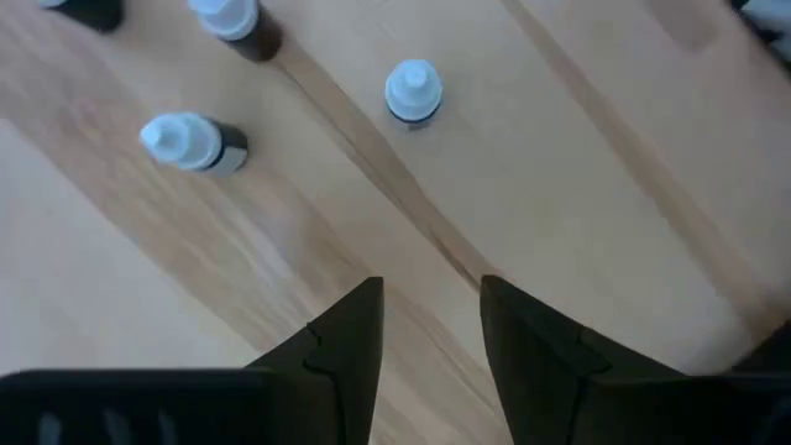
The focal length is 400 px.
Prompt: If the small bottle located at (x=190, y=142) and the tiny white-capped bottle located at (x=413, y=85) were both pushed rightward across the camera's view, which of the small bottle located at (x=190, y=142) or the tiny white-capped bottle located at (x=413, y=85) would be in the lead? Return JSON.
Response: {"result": "the tiny white-capped bottle"}

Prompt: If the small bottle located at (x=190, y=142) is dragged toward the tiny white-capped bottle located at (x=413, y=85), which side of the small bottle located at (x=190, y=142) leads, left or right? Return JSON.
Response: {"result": "right"}

